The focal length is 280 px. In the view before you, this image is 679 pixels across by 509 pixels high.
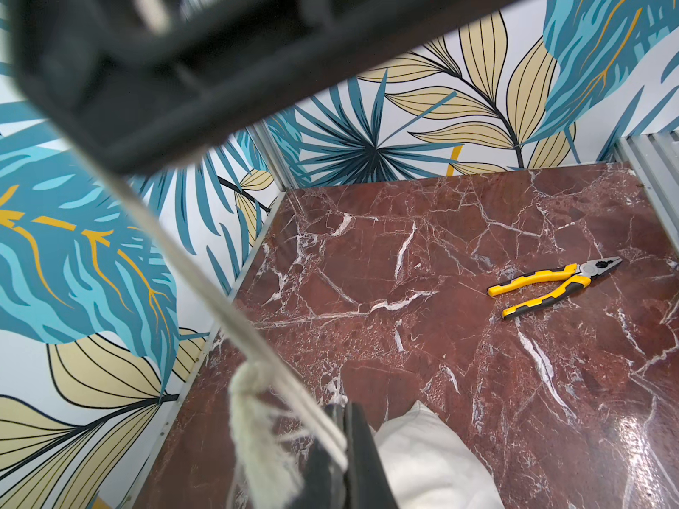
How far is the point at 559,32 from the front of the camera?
0.44m

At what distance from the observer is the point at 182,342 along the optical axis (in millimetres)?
524

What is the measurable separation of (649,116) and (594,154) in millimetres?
88

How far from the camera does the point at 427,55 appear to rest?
0.51m

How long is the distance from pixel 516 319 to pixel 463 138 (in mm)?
376

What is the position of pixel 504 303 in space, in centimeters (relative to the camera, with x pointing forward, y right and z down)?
(41.9, 24.4, 6.8)

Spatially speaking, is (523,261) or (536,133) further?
(536,133)

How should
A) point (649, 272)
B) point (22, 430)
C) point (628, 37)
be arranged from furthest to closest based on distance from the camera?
point (628, 37)
point (649, 272)
point (22, 430)

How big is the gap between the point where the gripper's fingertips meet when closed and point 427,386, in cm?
33.5

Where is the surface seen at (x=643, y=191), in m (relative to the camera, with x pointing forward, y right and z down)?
(0.461, 0.496, -0.097)

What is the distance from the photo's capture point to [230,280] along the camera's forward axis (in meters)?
0.63

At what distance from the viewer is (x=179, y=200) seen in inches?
20.63

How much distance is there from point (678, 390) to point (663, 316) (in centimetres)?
8.8

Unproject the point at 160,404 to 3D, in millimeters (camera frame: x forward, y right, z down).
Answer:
(483, -300, 236)

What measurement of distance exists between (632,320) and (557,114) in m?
0.37

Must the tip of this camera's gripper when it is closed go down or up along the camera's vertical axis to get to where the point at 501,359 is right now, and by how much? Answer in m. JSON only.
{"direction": "down", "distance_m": 0.080}

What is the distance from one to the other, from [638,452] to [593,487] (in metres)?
0.06

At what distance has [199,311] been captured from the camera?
560 mm

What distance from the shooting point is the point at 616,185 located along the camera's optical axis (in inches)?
19.00

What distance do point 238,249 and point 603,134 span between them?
0.77 meters

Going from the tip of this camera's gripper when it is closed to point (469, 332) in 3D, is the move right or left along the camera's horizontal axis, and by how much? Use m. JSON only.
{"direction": "right", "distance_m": 0.188}

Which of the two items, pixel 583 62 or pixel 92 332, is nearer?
pixel 92 332

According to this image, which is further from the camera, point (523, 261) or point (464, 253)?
point (464, 253)

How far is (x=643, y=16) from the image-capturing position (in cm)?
40.9

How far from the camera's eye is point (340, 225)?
62.3 cm

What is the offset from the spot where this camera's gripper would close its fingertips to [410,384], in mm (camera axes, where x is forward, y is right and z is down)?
(297, 97, 117)

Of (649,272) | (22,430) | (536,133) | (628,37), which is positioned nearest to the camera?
(22,430)
